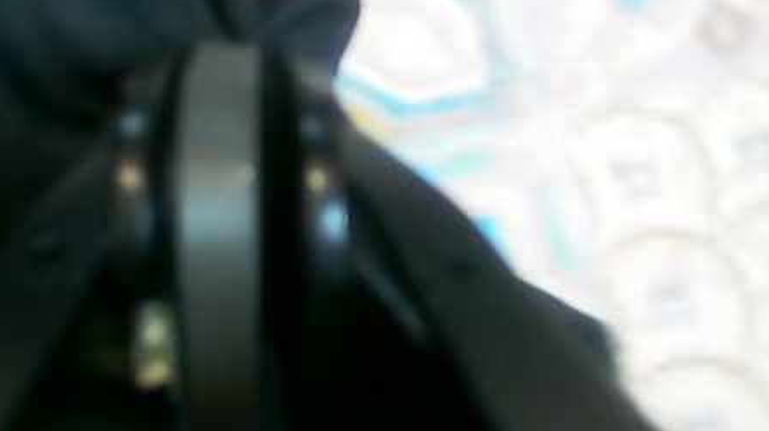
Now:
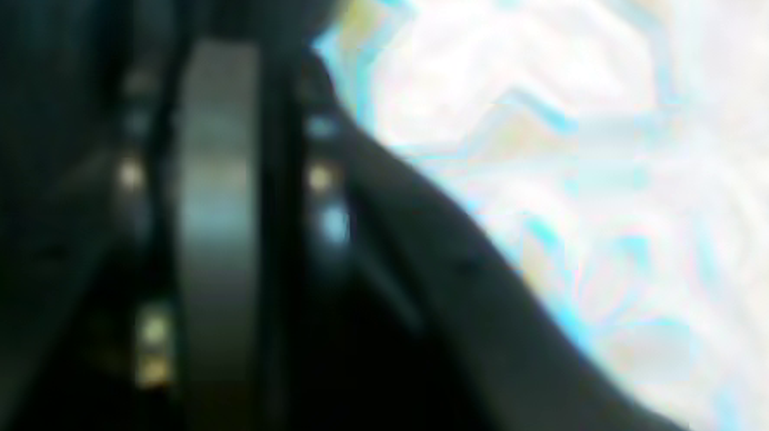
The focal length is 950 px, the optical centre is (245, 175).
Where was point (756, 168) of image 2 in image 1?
[588, 136]
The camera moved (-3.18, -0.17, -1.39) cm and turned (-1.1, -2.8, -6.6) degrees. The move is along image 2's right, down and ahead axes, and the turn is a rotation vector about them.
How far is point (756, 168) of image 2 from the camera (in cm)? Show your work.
Match in image 1: (588, 136)
Lens distortion: small
Corrected for the turn = (588, 136) rotated by (1.1, 2.8, 6.6) degrees = (645, 160)
Disparity in x = 645 - 756 = -111 px
Pixels from centre = 645 - 245 = 400 px
Depth = (focal length × move right - pixels from centre × move ahead) / disparity = (950 × (-3.18) - 400 × (-1.39)) / (-111) = (-3021 - (-556)) / (-111) = -2465 / (-111) = 22.2 cm
